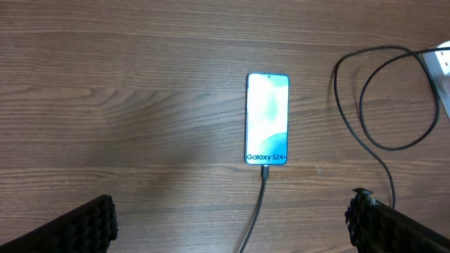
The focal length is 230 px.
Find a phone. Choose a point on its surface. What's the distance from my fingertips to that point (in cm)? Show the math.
Where the fingertips would meet: at (223, 207), depth ≈ 9.5 cm
Phone: at (268, 85), depth ≈ 39.4 cm
Ahead = object depth − fingertip depth = 39.4 − 9.5 = 29.9 cm
Right of the fingertips ≈ 7.4 cm
Down from the fingertips ≈ -10.5 cm
Straight-line distance = √(ahead² + right² + down²) = √(29.9² + 7.4² + (-10.5)²) = 32.5 cm
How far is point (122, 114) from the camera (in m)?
0.363
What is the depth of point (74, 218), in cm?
6.8
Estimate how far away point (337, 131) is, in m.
0.428
